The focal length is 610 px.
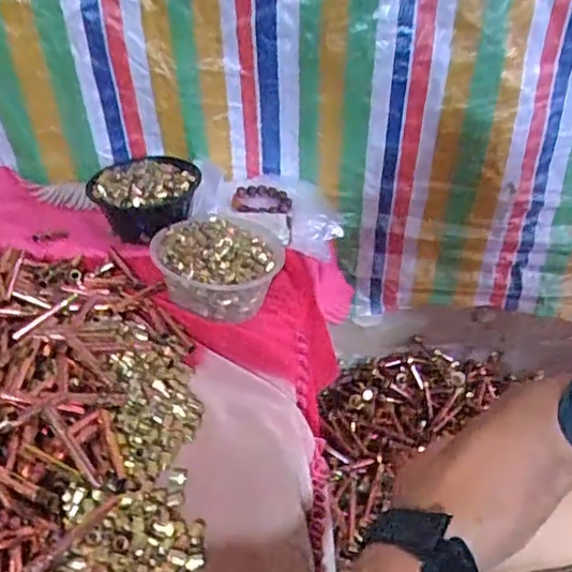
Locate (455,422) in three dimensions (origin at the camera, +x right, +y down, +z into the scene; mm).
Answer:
(316, 254, 1141)

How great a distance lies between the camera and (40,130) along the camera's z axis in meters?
0.99

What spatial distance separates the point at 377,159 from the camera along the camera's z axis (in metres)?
1.05

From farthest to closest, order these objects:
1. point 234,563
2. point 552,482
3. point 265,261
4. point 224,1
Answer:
point 224,1 > point 265,261 > point 234,563 > point 552,482

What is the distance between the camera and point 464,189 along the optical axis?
104.1 centimetres

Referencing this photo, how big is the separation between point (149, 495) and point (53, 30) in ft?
2.21

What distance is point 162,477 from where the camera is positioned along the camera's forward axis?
0.57m

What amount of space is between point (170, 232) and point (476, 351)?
0.85 m

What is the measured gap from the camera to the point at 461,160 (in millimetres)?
1021

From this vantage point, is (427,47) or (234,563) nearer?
(234,563)

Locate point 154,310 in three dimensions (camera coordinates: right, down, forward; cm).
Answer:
(-16.3, 3.0, 76.3)

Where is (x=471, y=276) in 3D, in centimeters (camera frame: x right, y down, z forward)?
(34.6, -1.7, 114.2)

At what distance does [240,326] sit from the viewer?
2.466 feet

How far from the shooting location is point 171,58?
908 millimetres

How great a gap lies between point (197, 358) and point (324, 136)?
1.720 feet

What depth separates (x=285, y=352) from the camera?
725mm

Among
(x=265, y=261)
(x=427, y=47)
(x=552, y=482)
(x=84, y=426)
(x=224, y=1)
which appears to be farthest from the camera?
(x=427, y=47)

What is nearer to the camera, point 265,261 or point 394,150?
point 265,261

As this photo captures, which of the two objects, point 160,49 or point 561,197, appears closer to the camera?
point 160,49

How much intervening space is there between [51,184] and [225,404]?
587 millimetres

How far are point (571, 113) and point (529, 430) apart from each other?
0.75m

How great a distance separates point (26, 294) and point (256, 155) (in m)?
0.46

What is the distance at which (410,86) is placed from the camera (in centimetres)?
103.3
